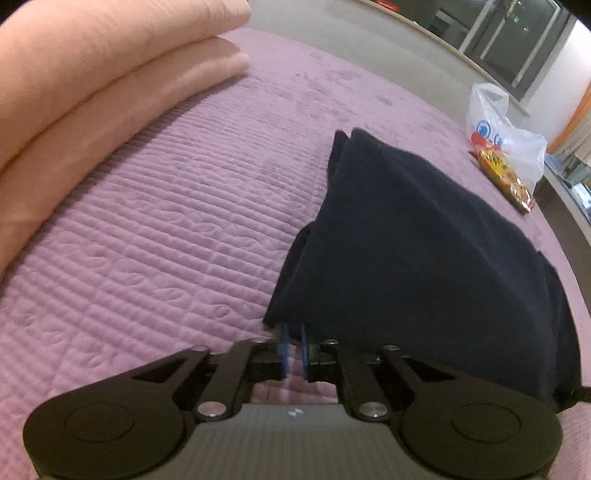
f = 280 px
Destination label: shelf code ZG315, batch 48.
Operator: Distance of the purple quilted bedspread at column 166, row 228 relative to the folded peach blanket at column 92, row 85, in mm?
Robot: Best guess: 169 mm.
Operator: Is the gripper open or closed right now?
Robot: The gripper is nearly closed, with just a small gap between its fingers.
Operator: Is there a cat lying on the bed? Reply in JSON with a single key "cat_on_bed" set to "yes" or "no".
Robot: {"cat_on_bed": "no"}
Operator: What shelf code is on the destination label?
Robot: ZG315
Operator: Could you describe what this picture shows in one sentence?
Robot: A black gripper is held over a bed with a quilted pinkish-purple cover, on which lie a dark piece of folded fabric, peach-coloured bedding, a white plastic bag and a shiny packet.
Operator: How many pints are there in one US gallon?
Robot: 8 pints
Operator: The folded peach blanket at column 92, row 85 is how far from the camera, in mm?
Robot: Looks like 166 mm.
